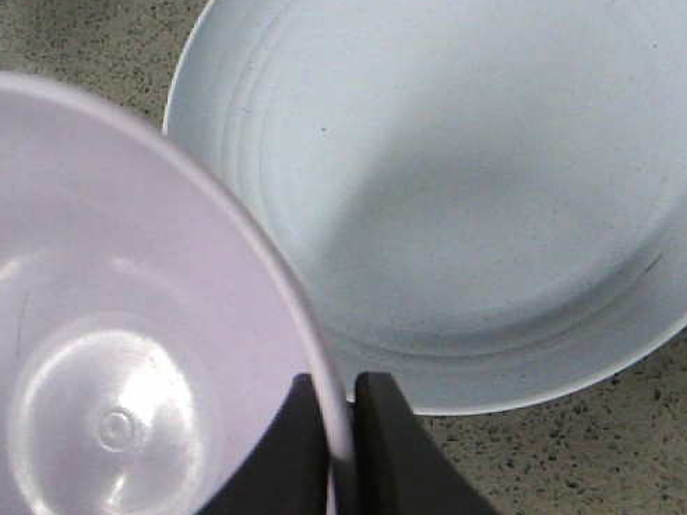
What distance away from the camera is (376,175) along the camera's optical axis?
263 millimetres

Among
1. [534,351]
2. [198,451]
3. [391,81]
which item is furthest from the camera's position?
[391,81]

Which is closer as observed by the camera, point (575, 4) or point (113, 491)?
point (113, 491)

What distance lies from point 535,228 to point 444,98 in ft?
0.208

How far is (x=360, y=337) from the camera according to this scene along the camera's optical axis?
0.243 metres

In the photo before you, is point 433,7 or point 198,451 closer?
point 198,451

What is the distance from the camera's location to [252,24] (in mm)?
297

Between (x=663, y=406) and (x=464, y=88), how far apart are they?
0.132 metres

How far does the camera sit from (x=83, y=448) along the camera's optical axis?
0.157 meters

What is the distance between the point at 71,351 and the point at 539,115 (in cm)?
17.6

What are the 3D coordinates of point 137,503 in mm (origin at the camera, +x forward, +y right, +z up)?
(154, -46, -55)

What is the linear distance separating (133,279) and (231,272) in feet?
0.095

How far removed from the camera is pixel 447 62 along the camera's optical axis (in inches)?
10.53

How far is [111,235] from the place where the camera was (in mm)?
145

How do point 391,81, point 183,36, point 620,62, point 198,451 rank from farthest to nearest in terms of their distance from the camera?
point 183,36 > point 391,81 > point 620,62 > point 198,451

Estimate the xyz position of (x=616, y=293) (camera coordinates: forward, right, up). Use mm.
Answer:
(220, 87, -12)

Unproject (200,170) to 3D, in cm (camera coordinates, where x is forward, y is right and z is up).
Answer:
(11.8, -2.4, 1.5)

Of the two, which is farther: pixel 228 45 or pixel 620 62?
pixel 228 45

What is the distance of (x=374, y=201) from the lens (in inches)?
10.23

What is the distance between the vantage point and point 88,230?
14.6 centimetres

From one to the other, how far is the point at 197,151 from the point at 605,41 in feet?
0.522

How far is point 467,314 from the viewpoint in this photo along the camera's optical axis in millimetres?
237

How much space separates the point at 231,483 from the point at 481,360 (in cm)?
15.7
